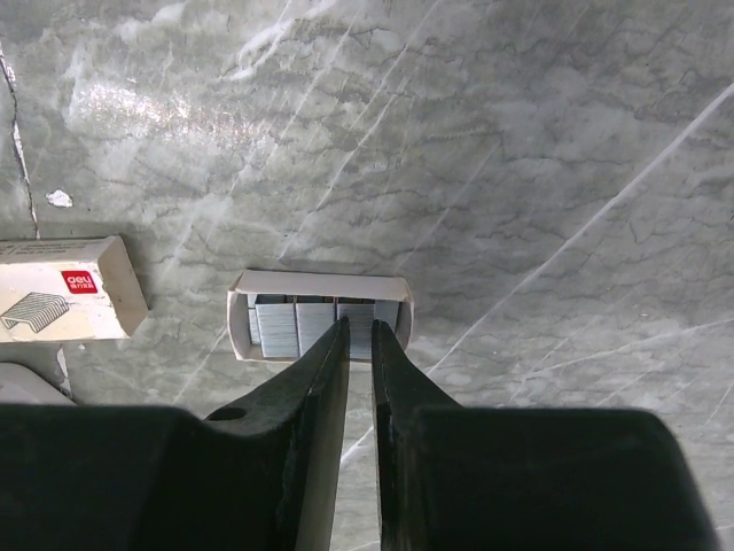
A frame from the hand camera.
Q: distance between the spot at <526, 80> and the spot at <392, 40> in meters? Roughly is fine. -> Approx. 0.04 m
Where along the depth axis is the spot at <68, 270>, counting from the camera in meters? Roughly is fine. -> Approx. 0.13 m
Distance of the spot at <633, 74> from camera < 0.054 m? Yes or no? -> No
